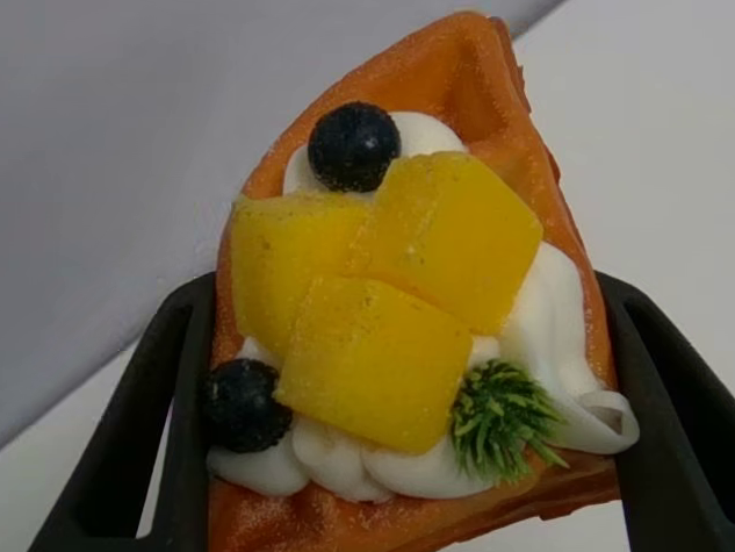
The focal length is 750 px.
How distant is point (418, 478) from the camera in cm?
9.7

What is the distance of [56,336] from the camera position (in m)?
0.277

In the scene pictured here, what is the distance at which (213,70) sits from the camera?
0.240 m

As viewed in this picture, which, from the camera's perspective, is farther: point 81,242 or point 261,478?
point 81,242

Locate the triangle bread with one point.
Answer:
[400,336]

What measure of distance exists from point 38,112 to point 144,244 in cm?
7.3

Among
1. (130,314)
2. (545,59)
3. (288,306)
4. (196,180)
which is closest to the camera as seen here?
(288,306)

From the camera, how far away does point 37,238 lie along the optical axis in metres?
0.240

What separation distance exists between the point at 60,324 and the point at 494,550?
0.573ft

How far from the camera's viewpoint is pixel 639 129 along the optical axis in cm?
31.6

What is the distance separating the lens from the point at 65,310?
269 millimetres

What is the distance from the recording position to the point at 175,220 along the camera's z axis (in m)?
0.277

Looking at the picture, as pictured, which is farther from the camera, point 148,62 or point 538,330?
point 148,62

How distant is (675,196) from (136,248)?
0.208 m

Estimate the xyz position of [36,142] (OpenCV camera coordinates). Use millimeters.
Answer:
(-95, -38, 215)

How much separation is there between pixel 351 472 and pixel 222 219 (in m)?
0.208

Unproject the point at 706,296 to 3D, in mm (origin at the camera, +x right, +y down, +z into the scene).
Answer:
(126, 8, 280)

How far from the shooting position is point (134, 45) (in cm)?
21.5
